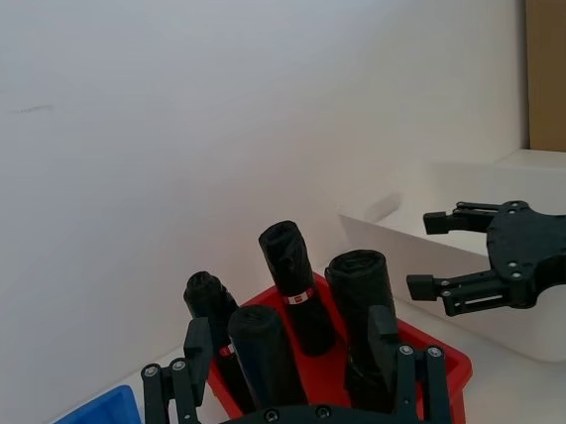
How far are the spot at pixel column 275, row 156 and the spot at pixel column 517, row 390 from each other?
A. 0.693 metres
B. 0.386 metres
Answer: B. 0.386 metres
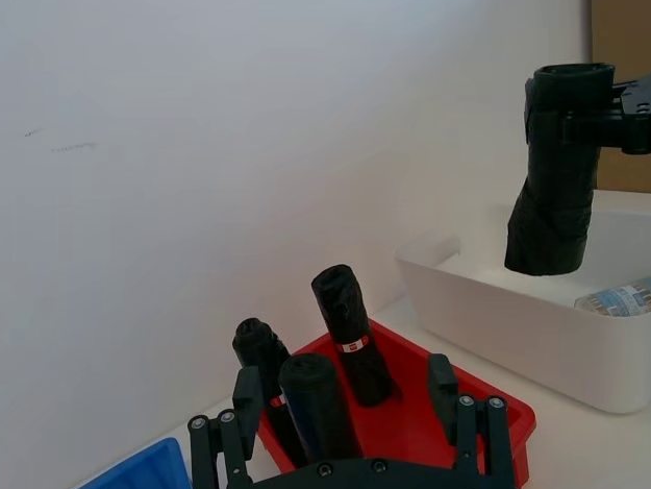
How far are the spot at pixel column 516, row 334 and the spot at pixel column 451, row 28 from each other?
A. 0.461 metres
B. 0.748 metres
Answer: A. 0.461 metres
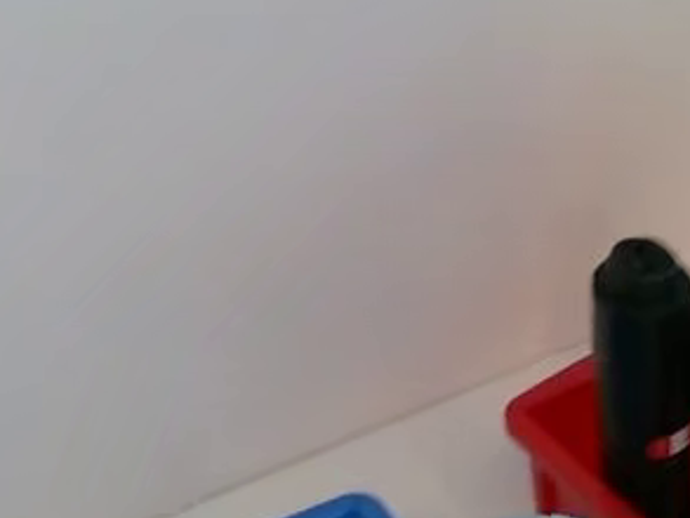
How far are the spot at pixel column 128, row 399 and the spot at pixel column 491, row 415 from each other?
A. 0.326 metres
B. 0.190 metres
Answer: B. 0.190 metres
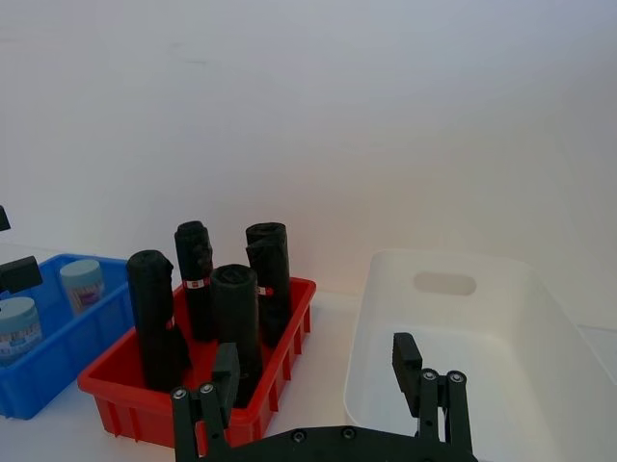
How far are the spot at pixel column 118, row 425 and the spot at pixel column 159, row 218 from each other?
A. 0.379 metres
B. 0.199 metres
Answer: A. 0.379 metres
